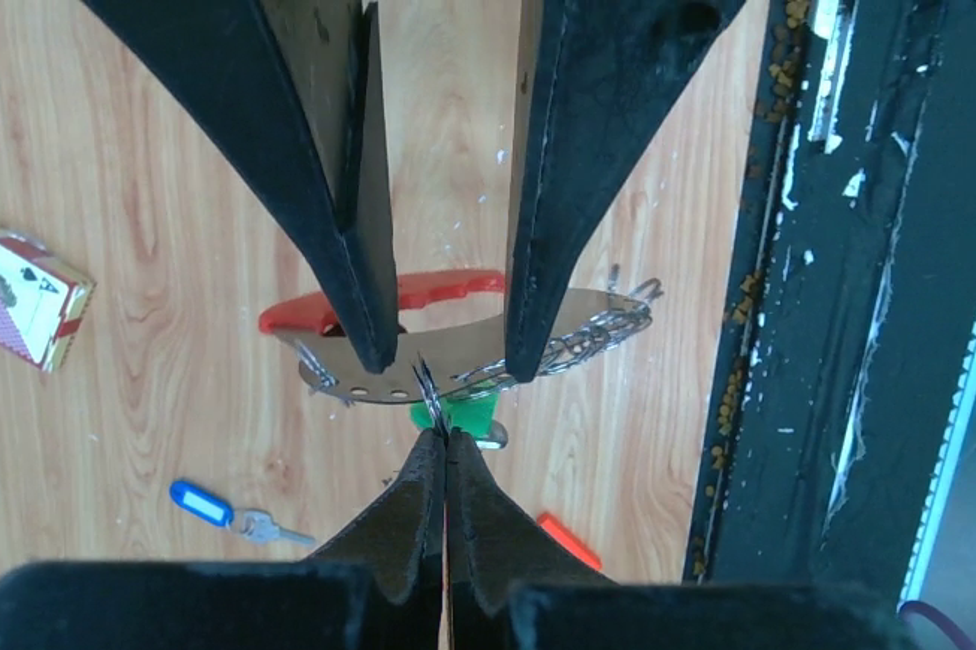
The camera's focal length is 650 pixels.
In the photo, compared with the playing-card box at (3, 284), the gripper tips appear lower.
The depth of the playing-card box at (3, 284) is 40.7 centimeters.
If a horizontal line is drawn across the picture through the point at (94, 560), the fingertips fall above it.
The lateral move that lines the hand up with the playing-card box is 28.5 centimeters left.
